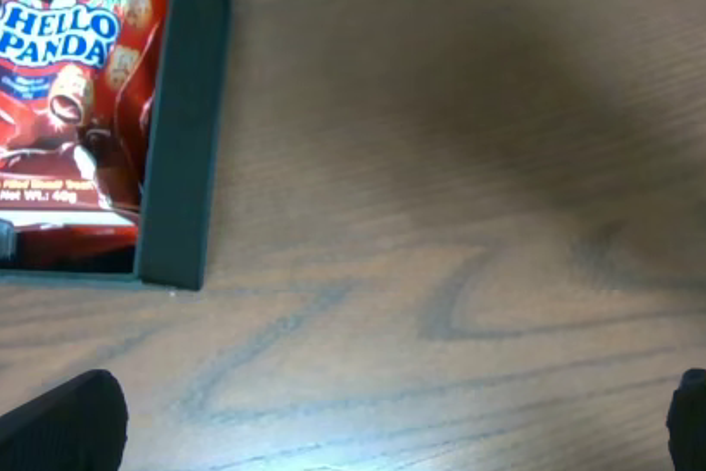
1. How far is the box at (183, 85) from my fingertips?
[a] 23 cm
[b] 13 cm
[a]
